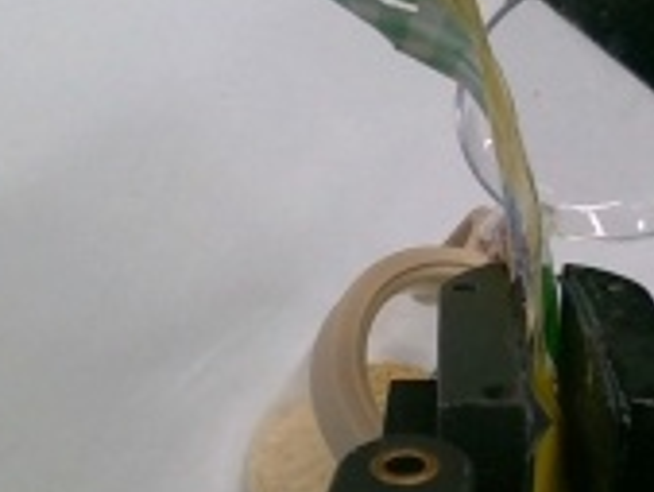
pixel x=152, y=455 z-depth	274 millimetres
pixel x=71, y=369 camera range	282 millimetres
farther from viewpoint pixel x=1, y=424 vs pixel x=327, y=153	Pixel x=327, y=153
